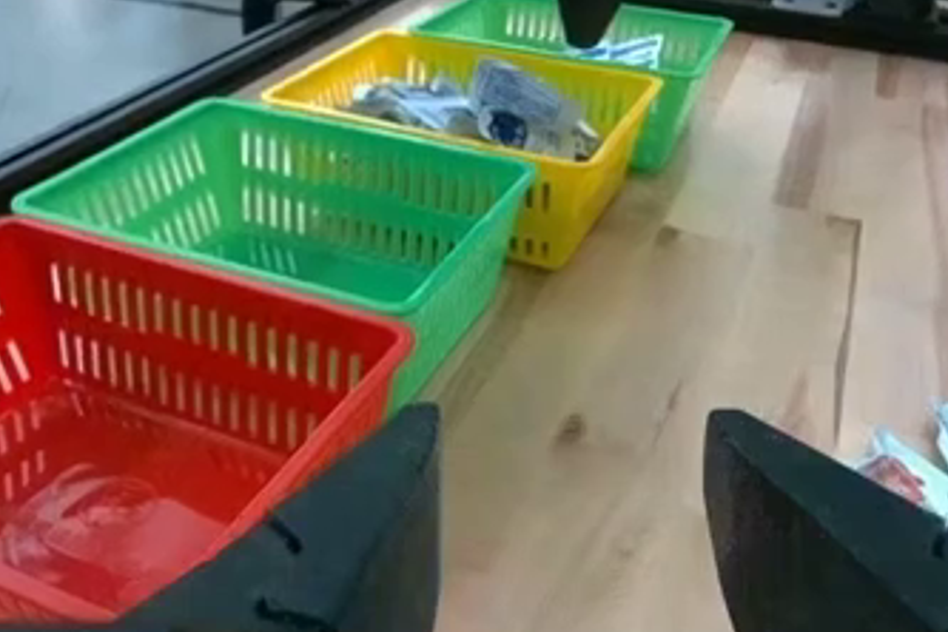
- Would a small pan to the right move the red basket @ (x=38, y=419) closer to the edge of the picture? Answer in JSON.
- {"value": "yes"}
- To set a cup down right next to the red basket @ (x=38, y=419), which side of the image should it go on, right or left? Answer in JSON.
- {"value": "left"}
